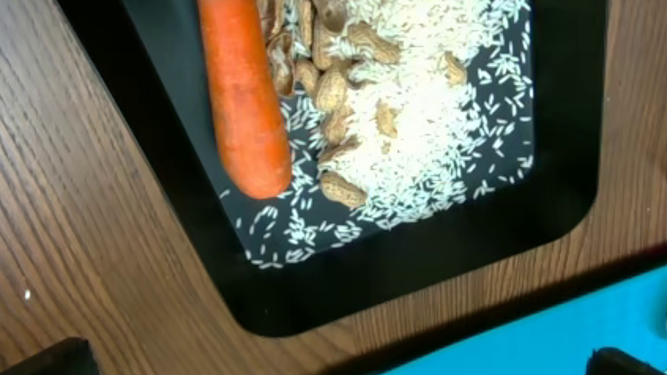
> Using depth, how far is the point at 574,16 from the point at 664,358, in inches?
14.0 in
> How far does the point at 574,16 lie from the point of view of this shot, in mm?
213 mm
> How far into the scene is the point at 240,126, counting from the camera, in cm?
20.2 cm
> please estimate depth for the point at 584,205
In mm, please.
254 mm
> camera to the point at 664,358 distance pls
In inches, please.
16.8 in
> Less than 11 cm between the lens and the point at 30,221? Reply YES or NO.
NO
